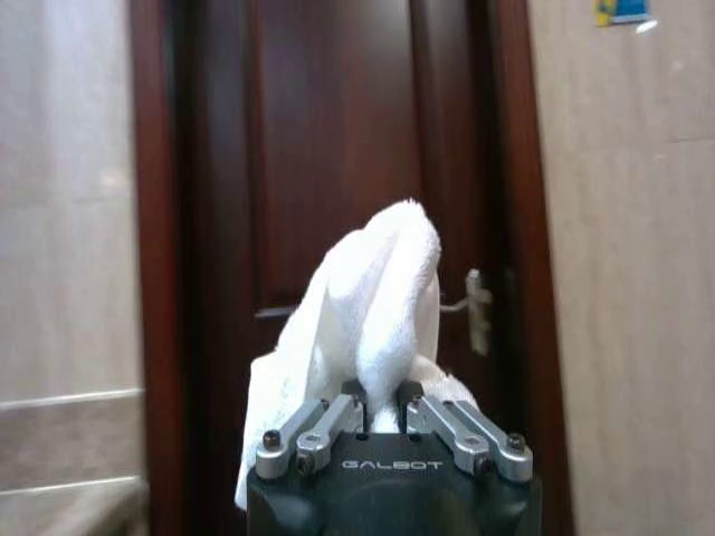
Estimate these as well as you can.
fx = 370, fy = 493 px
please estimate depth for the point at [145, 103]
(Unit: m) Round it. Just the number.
0.72

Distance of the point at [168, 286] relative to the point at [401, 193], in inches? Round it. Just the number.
20

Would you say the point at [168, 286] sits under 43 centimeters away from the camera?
No

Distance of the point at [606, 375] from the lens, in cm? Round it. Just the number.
74

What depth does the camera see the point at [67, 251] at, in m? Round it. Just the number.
0.72

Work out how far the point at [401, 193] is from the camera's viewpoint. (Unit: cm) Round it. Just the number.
83

